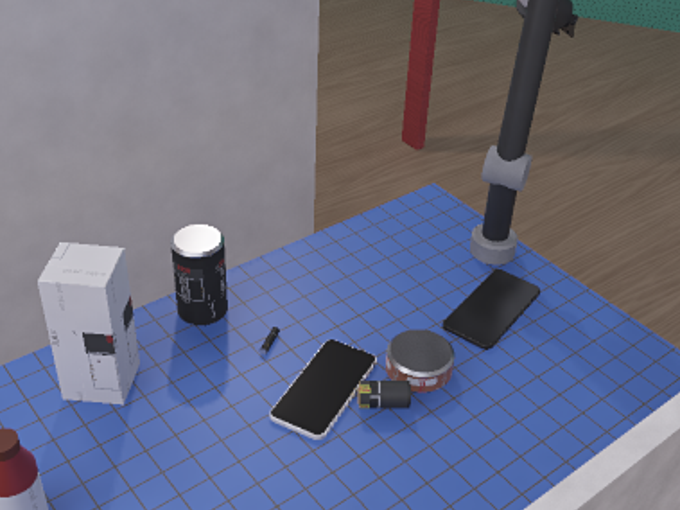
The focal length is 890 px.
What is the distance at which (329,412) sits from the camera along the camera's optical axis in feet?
3.458

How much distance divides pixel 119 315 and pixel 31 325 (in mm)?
606

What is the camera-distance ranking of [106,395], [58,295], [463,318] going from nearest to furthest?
[58,295]
[106,395]
[463,318]

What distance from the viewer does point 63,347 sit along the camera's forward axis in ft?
3.327

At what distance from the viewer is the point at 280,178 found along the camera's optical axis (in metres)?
1.736

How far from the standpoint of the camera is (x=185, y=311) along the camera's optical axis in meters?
1.161

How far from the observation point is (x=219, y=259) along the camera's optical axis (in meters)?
1.124

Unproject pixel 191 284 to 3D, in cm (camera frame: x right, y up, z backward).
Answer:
(-18.7, -3.7, -112.8)

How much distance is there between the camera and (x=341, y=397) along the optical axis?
107.3 cm

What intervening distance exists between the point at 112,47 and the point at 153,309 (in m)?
0.435

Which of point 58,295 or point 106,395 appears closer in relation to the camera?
point 58,295

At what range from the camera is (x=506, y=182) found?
3.989 feet

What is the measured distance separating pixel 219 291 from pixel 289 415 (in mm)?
200

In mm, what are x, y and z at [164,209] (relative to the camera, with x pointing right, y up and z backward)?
(-313, 81, -1594)

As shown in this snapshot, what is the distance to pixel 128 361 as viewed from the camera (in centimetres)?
106.6

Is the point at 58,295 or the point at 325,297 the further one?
the point at 325,297

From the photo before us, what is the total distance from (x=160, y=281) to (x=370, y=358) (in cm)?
67.2
